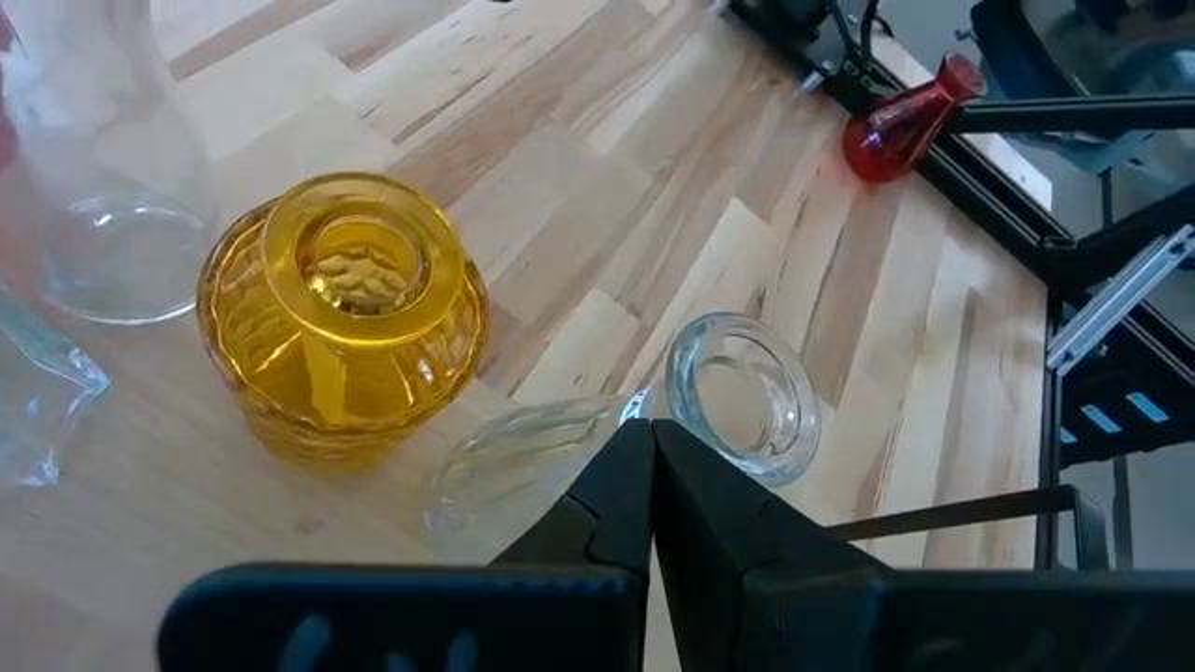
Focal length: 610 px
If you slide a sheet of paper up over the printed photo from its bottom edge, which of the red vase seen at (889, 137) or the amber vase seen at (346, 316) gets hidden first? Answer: the amber vase
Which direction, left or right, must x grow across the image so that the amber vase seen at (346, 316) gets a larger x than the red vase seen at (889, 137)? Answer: left
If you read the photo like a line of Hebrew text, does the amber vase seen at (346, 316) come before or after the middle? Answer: after
